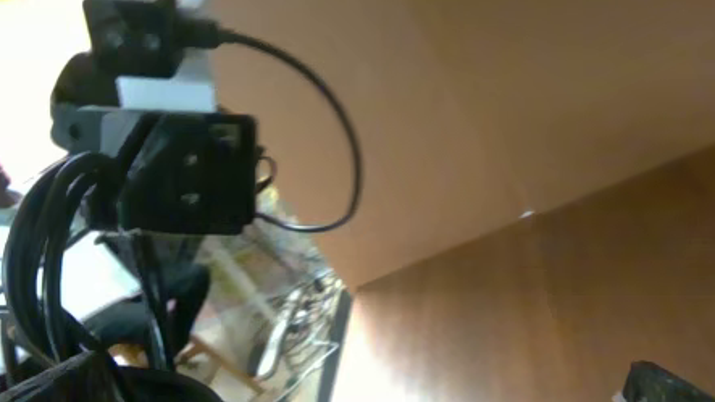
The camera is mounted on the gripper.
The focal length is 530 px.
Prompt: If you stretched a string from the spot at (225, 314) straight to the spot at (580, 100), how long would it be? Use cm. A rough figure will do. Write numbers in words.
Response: two hundred fifty-eight centimetres

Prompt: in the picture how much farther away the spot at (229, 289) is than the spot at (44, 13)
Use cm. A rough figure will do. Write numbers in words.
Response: forty-nine centimetres

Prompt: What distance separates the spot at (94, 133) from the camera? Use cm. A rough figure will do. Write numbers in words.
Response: twenty-eight centimetres

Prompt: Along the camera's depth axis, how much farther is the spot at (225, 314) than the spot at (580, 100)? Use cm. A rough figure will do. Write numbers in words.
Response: two hundred eighteen centimetres

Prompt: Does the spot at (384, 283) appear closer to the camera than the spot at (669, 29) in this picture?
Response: no

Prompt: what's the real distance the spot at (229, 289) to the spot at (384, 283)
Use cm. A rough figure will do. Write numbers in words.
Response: two hundred six centimetres

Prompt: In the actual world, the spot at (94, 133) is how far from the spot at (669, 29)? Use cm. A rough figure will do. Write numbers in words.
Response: eighty-one centimetres

